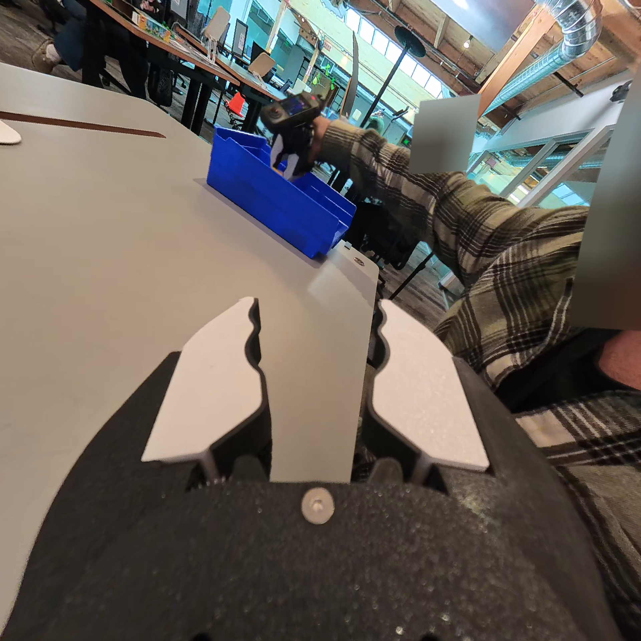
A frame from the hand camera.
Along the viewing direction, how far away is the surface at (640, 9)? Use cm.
245.8 cm

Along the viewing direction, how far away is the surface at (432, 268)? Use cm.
485.7 cm

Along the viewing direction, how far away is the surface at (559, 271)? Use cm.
30.6 cm

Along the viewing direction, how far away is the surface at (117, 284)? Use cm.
26.7 cm

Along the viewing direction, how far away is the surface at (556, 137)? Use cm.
373.5 cm

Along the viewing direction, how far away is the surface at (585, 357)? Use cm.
26.0 cm

